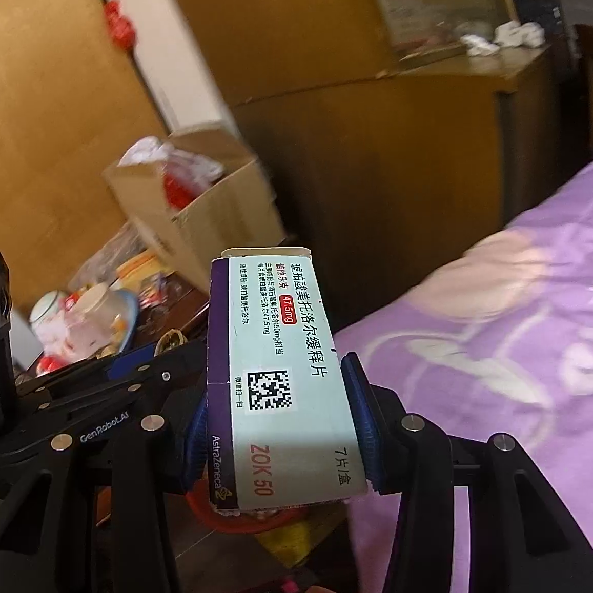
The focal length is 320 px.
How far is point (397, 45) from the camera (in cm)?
33.1
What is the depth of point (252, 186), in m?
0.515
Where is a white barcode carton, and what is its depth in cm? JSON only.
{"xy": [284, 446], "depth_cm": 8.1}
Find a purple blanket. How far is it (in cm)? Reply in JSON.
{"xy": [532, 298], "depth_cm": 21.7}
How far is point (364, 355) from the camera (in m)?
0.257
